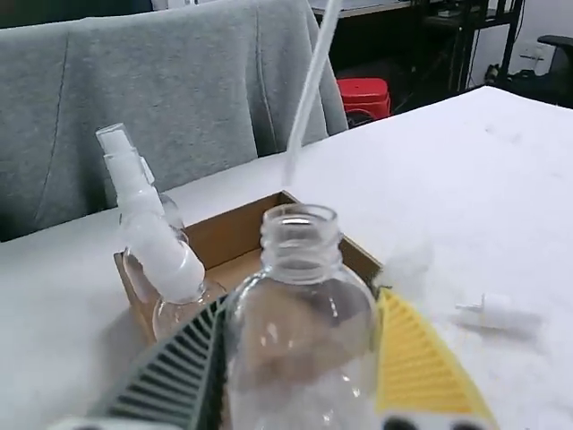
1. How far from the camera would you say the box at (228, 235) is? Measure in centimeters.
It's 35.6 cm away.
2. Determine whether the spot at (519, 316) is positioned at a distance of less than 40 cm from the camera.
Yes.
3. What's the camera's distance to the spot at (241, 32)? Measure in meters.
About 0.463 m.
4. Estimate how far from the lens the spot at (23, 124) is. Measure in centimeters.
That's 40.1 cm.
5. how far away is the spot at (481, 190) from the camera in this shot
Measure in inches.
17.3 in.
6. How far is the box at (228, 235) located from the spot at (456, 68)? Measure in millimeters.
Around 1971 mm, point to point.
